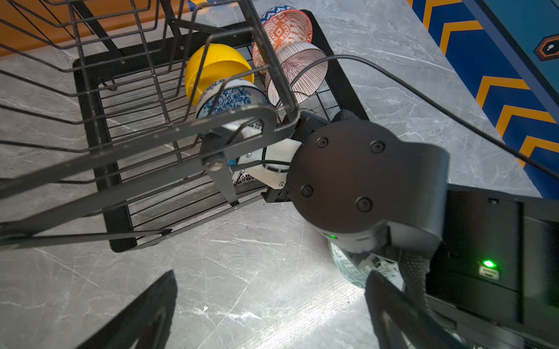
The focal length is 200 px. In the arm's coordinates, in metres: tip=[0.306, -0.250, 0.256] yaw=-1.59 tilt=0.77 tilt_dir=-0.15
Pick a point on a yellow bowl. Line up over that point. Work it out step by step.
Yellow bowl: at (217, 66)
Spot straight below the gripper: (251, 249)
Gap right in the image ≈ -0.058 m
Gap up in the image ≈ 0.233 m
Image right, in the arm's axes = (cos(yaw), sin(yaw)) = (cos(-1.59), sin(-1.59)) = (-0.019, -1.000)
Image up, in the arm's axes = (-sin(yaw), cos(yaw)) = (1.000, -0.019)
Move = gap right * image right + gap up * image up = -0.058 * (-0.019, -1.000) + 0.233 * (1.000, -0.019) = (0.234, 0.054) m
New position = tip + move = (0.306, -0.250) + (0.234, 0.054) = (0.540, -0.196) m
Length of the move = sqrt(0.234^2 + 0.054^2) = 0.240 m
Lined up already (within 0.02 m)? 0.240 >= 0.02, so no
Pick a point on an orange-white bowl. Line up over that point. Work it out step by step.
Orange-white bowl: at (287, 30)
Spot straight below the gripper: (251, 249)
Gap right in the image ≈ 0.048 m
Gap up in the image ≈ 0.334 m
Image right, in the arm's axes = (cos(yaw), sin(yaw)) = (cos(-1.59), sin(-1.59)) = (-0.019, -1.000)
Image up, in the arm's axes = (-sin(yaw), cos(yaw)) = (1.000, -0.019)
Move = gap right * image right + gap up * image up = 0.048 * (-0.019, -1.000) + 0.334 * (1.000, -0.019) = (0.333, -0.054) m
New position = tip + move = (0.306, -0.250) + (0.333, -0.054) = (0.639, -0.304) m
Length of the move = sqrt(0.333^2 + (-0.054)^2) = 0.337 m
Lined up already (within 0.02 m)? 0.337 >= 0.02, so no
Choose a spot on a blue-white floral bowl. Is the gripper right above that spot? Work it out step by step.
Blue-white floral bowl: at (233, 98)
Spot straight below the gripper: (251, 249)
Gap right in the image ≈ -0.033 m
Gap up in the image ≈ 0.181 m
Image right, in the arm's axes = (cos(yaw), sin(yaw)) = (cos(-1.59), sin(-1.59)) = (-0.019, -1.000)
Image up, in the arm's axes = (-sin(yaw), cos(yaw)) = (1.000, -0.019)
Move = gap right * image right + gap up * image up = -0.033 * (-0.019, -1.000) + 0.181 * (1.000, -0.019) = (0.182, 0.030) m
New position = tip + move = (0.306, -0.250) + (0.182, 0.030) = (0.488, -0.220) m
Length of the move = sqrt(0.182^2 + 0.030^2) = 0.184 m
Lined up (within 0.02 m)? 0.184 >= 0.02, so no
